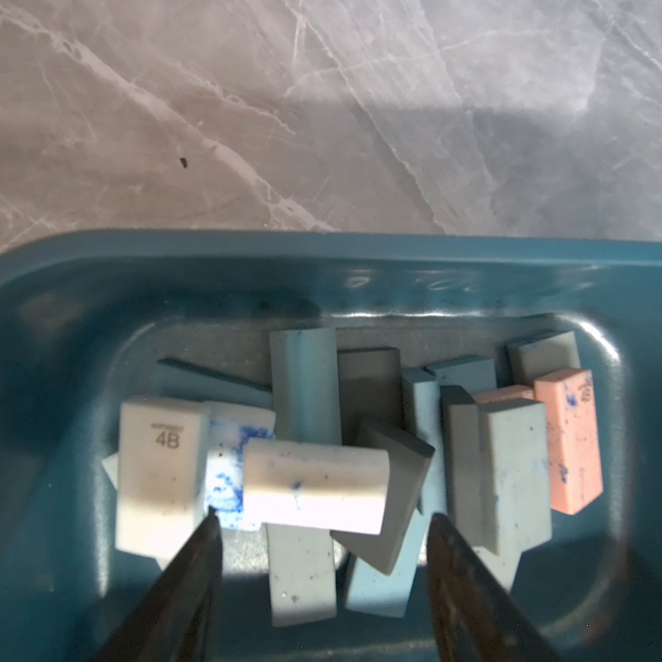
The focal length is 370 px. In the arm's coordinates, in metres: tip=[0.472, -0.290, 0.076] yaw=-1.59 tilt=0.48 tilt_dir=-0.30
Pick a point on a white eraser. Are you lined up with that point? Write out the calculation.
White eraser: pixel (315, 486)
Going straight down, the gripper lands at: (320, 502)
Error right in the image ≈ -0.002 m
Error up in the image ≈ 0.005 m
Image right, in the arm's axes = (cos(yaw), sin(yaw)) = (cos(-1.59), sin(-1.59)) = (-0.019, -1.000)
Image up, in the arm's axes = (-sin(yaw), cos(yaw)) = (1.000, -0.019)
Move = error right × image right + error up × image up = -0.002 × (-0.019, -1.000) + 0.005 × (1.000, -0.019) = (0.005, 0.002) m
Target = tip + move = (0.472, -0.290) + (0.005, 0.002) = (0.477, -0.288) m
Distance to move = √(0.005² + 0.002²) = 0.005 m
Lined up (within 0.02 m)? 0.005 < 0.02, so yes
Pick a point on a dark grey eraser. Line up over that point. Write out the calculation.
Dark grey eraser: pixel (411, 453)
Going straight down, the gripper lands at: (320, 502)
Error right in the image ≈ 0.030 m
Error up in the image ≈ 0.012 m
Image right, in the arm's axes = (cos(yaw), sin(yaw)) = (cos(-1.59), sin(-1.59)) = (-0.019, -1.000)
Image up, in the arm's axes = (-sin(yaw), cos(yaw)) = (1.000, -0.019)
Move = error right × image right + error up × image up = 0.030 × (-0.019, -1.000) + 0.012 × (1.000, -0.019) = (0.011, -0.030) m
Target = tip + move = (0.472, -0.290) + (0.011, -0.030) = (0.483, -0.320) m
Distance to move = √(0.011² + (-0.030)²) = 0.032 m
Lined up to begin with (within 0.02 m)? 0.032 ≥ 0.02, so no
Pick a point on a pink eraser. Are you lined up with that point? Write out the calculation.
Pink eraser: pixel (565, 387)
Going straight down, the gripper lands at: (320, 502)
Error right in the image ≈ 0.087 m
Error up in the image ≈ 0.030 m
Image right, in the arm's axes = (cos(yaw), sin(yaw)) = (cos(-1.59), sin(-1.59)) = (-0.019, -1.000)
Image up, in the arm's axes = (-sin(yaw), cos(yaw)) = (1.000, -0.019)
Move = error right × image right + error up × image up = 0.087 × (-0.019, -1.000) + 0.030 × (1.000, -0.019) = (0.028, -0.088) m
Target = tip + move = (0.472, -0.290) + (0.028, -0.088) = (0.500, -0.378) m
Distance to move = √(0.028² + (-0.088)²) = 0.092 m
Lined up (within 0.02 m)? 0.092 ≥ 0.02, so no
